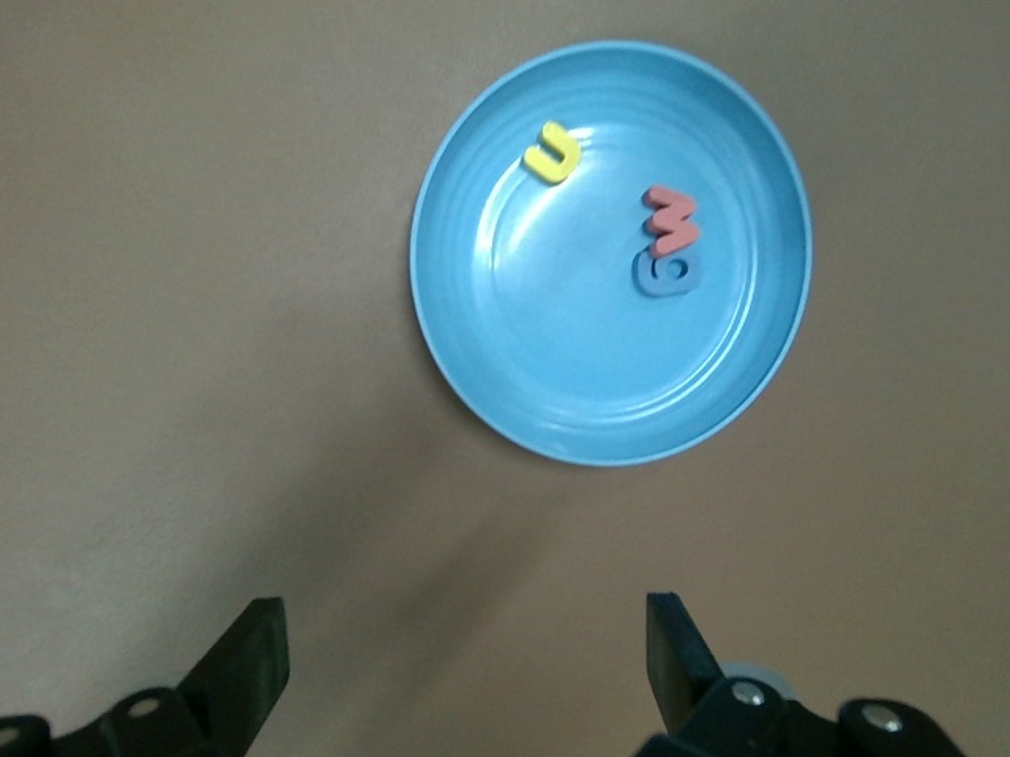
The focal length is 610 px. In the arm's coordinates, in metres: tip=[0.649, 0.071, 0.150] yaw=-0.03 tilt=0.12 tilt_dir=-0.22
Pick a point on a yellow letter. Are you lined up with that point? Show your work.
Yellow letter: pixel (553, 153)
Going straight down, the gripper lands at: (448, 455)
Error right in the image: about 0.054 m
Error up in the image: about 0.150 m
Image right, in the arm's axes = (cos(yaw), sin(yaw)) = (cos(-0.03), sin(-0.03)) = (1.000, -0.030)
Image up, in the arm's axes = (-sin(yaw), cos(yaw)) = (0.030, 1.000)
Move = error right * image right + error up * image up = 0.054 * (1.000, -0.030) + 0.150 * (0.030, 1.000) = (0.058, 0.148) m
New position = tip + move = (0.649, 0.071) + (0.058, 0.148) = (0.707, 0.219) m
Length of the move = sqrt(0.058^2 + 0.148^2) = 0.159 m
Lined up (within 0.02 m)? 0.159 >= 0.02, so no
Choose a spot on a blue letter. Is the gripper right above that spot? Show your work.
Blue letter: pixel (666, 273)
Going straight down, the gripper lands at: (448, 455)
Error right in the image: about 0.113 m
Error up in the image: about 0.092 m
Image right, in the arm's axes = (cos(yaw), sin(yaw)) = (cos(-0.03), sin(-0.03)) = (1.000, -0.030)
Image up, in the arm's axes = (-sin(yaw), cos(yaw)) = (0.030, 1.000)
Move = error right * image right + error up * image up = 0.113 * (1.000, -0.030) + 0.092 * (0.030, 1.000) = (0.116, 0.089) m
New position = tip + move = (0.649, 0.071) + (0.116, 0.089) = (0.765, 0.160) m
Length of the move = sqrt(0.116^2 + 0.089^2) = 0.146 m
Lined up (within 0.02 m)? 0.146 >= 0.02, so no
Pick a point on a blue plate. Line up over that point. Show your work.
Blue plate: pixel (600, 450)
Going straight down, the gripper lands at: (448, 455)
Error right in the image: about 0.075 m
Error up in the image: about 0.004 m
Image right, in the arm's axes = (cos(yaw), sin(yaw)) = (cos(-0.03), sin(-0.03)) = (1.000, -0.030)
Image up, in the arm's axes = (-sin(yaw), cos(yaw)) = (0.030, 1.000)
Move = error right * image right + error up * image up = 0.075 * (1.000, -0.030) + 0.004 * (0.030, 1.000) = (0.075, 0.002) m
New position = tip + move = (0.649, 0.071) + (0.075, 0.002) = (0.724, 0.073) m
Length of the move = sqrt(0.075^2 + 0.002^2) = 0.075 m
Lined up before moving (within 0.02 m)? 0.075 >= 0.02, so no
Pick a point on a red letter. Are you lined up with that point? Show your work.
Red letter: pixel (674, 221)
Going straight down, the gripper lands at: (448, 455)
Error right in the image: about 0.113 m
Error up in the image: about 0.117 m
Image right, in the arm's axes = (cos(yaw), sin(yaw)) = (cos(-0.03), sin(-0.03)) = (1.000, -0.030)
Image up, in the arm's axes = (-sin(yaw), cos(yaw)) = (0.030, 1.000)
Move = error right * image right + error up * image up = 0.113 * (1.000, -0.030) + 0.117 * (0.030, 1.000) = (0.117, 0.114) m
New position = tip + move = (0.649, 0.071) + (0.117, 0.114) = (0.766, 0.185) m
Length of the move = sqrt(0.117^2 + 0.114^2) = 0.163 m
Lined up (within 0.02 m)? 0.163 >= 0.02, so no
